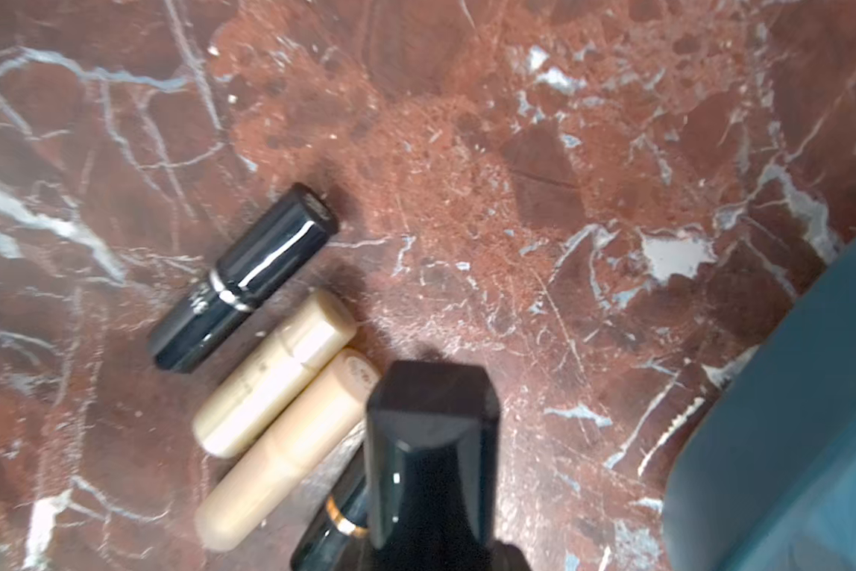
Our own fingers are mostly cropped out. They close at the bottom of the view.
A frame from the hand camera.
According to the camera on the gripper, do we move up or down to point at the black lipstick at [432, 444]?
Up.

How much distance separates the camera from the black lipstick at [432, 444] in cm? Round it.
Approximately 7 centimetres.

